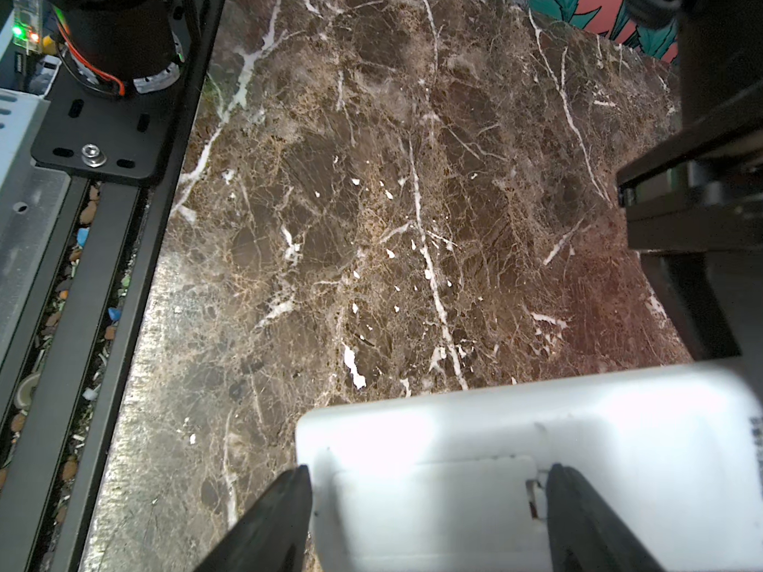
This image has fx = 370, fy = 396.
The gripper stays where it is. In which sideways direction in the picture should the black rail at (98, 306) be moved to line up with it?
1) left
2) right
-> 2
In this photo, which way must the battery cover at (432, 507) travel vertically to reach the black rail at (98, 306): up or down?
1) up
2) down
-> 1
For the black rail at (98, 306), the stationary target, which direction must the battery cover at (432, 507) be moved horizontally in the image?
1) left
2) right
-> 1
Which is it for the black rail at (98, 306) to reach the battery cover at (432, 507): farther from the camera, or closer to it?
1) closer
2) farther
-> 1
